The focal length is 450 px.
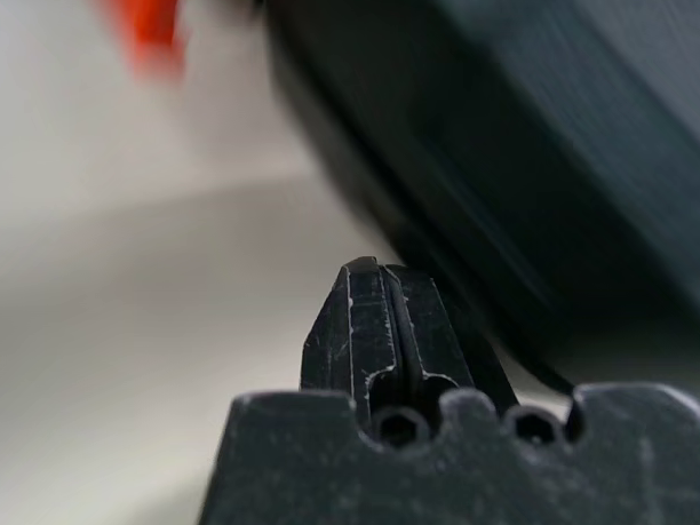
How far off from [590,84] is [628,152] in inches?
0.46

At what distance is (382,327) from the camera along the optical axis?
6.8 cm

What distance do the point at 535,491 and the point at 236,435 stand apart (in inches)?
1.27

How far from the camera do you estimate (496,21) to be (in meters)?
0.066

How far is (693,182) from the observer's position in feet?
0.224

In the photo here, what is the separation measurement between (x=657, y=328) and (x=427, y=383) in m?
0.040

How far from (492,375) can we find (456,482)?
0.85 inches

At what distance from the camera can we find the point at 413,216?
0.263 ft

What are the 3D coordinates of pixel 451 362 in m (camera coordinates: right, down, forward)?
(0.014, 0.014, 0.064)

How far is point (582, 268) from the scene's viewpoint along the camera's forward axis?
0.072 meters

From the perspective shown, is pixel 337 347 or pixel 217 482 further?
pixel 337 347

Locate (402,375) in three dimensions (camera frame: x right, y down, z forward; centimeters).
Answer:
(0.7, 1.6, 6.3)

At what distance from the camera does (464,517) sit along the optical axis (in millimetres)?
44

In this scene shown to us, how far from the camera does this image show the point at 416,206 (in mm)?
78

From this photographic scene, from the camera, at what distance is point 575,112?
67mm

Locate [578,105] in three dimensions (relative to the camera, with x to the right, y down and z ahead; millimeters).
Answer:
(34, -23, 66)

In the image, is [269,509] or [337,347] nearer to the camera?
[269,509]

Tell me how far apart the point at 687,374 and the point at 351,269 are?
0.058 m

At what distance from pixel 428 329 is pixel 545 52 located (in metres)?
0.044

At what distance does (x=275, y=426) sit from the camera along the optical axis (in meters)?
0.051
